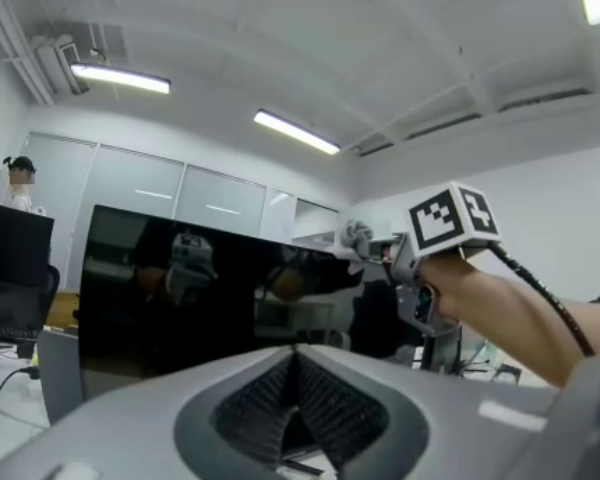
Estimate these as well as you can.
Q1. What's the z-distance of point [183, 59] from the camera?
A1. About 2.04 m.

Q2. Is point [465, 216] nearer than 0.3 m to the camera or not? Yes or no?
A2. yes

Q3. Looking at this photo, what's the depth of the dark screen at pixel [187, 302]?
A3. I'd say 0.21 m.

